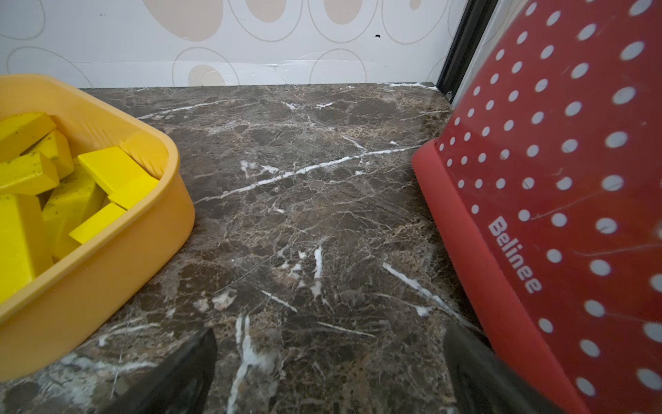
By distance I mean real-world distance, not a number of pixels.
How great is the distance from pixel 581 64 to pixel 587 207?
65 mm

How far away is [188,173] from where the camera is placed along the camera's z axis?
9.48 inches

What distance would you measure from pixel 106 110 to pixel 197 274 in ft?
0.474

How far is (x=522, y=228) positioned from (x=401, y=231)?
0.298ft

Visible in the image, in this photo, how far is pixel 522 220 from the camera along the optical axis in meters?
0.133

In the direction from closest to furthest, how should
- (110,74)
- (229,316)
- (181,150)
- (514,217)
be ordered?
1. (514,217)
2. (229,316)
3. (181,150)
4. (110,74)

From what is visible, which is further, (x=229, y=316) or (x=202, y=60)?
(x=202, y=60)

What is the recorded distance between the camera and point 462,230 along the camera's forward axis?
16.8 cm

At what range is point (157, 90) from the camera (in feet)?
1.109

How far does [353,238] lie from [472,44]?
389 millimetres

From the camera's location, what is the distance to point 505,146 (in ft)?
0.481

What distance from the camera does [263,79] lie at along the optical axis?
0.400 meters

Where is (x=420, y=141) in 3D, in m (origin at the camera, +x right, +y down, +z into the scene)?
(0.115, -0.075, 0.295)

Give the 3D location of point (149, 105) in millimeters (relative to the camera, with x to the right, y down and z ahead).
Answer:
(-244, -126, 315)

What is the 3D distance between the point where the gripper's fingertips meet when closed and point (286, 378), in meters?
0.072

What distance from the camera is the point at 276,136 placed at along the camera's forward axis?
0.943 ft

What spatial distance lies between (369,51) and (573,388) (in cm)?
43.5

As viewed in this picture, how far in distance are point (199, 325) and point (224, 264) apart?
0.139 ft

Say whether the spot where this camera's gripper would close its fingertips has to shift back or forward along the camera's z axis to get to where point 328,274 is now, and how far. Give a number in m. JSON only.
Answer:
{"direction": "forward", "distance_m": 0.088}

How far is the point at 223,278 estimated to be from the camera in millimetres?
177

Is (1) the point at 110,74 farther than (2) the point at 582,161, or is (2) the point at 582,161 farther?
(1) the point at 110,74

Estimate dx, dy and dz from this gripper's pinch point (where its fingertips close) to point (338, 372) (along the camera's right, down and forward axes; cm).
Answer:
(0.5, 4.7, 5.0)

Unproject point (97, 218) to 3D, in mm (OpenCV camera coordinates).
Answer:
(-163, 9, 163)

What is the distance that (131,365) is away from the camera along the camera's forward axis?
0.463ft

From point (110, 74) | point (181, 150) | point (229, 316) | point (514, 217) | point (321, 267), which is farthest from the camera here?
point (110, 74)

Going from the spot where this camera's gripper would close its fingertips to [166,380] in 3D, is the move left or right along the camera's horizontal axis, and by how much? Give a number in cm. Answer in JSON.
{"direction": "left", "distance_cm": 4.8}

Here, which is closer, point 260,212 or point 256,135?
point 260,212
